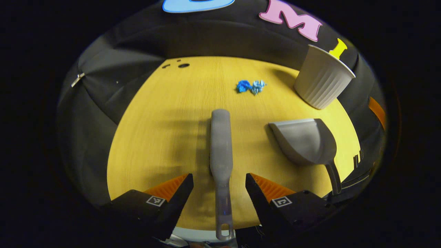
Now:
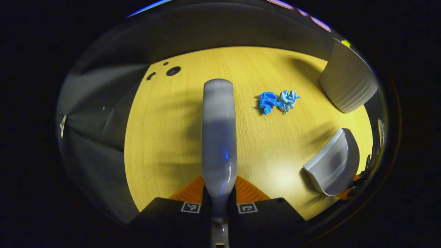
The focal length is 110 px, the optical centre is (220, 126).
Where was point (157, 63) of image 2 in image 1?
[172, 59]
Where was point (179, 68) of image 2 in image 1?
[188, 64]
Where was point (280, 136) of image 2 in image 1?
[249, 106]
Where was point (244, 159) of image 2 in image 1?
hidden
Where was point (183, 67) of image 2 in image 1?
[191, 64]
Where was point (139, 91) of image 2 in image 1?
[153, 74]
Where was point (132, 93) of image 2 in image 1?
[144, 78]
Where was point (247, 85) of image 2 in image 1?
[232, 79]
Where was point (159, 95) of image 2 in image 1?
[170, 77]
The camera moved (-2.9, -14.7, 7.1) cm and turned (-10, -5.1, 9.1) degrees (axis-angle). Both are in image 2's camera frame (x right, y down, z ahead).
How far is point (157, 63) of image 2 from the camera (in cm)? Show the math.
Match in image 1: (172, 59)
Lens distortion: too large to triangulate
Estimated depth ~ 34.6 cm
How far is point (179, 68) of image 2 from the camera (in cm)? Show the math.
Match in image 1: (188, 64)
Lens distortion: too large to triangulate
Estimated depth ~ 30.3 cm
